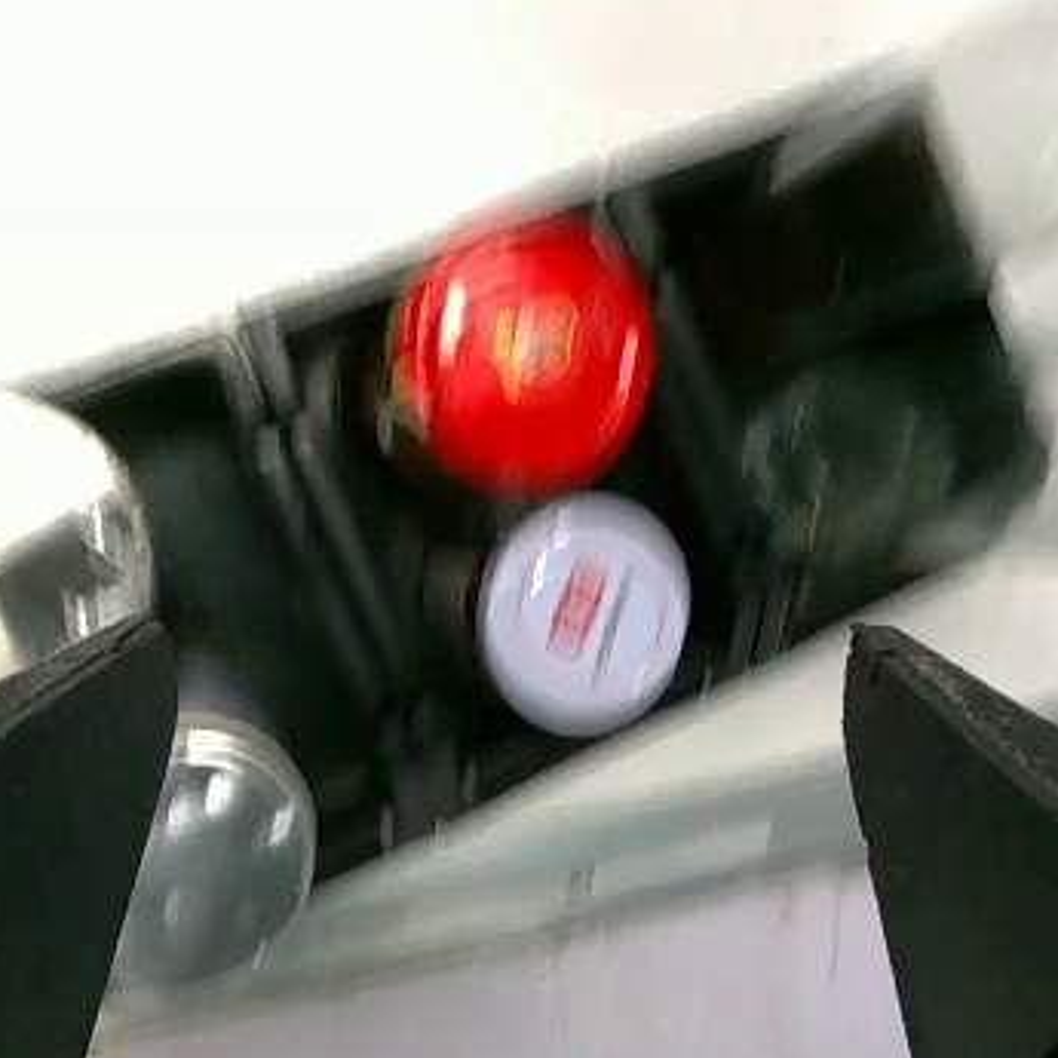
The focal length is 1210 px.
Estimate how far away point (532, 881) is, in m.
0.442
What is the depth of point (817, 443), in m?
0.407
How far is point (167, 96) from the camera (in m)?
0.415
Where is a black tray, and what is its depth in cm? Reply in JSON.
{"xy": [308, 562], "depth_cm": 34.9}
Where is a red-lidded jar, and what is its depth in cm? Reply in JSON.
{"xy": [513, 378], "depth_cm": 29.6}
